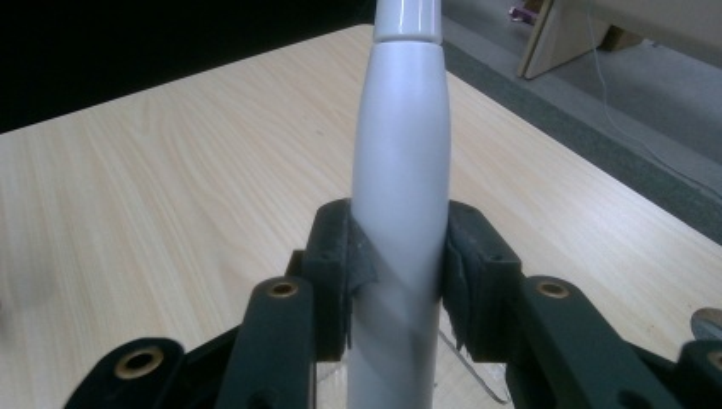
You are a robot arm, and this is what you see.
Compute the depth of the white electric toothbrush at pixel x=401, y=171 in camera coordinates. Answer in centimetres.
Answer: Estimated at 8.2 centimetres.
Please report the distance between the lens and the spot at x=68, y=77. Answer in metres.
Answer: 0.477 metres from the camera.
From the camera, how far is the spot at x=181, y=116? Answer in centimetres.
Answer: 41.0 centimetres from the camera.
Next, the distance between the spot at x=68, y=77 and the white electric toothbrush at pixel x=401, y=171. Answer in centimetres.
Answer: ~57.5 centimetres
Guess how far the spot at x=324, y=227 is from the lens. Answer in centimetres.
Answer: It's roughly 8.6 centimetres from the lens.
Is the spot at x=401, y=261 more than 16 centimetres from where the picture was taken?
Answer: No
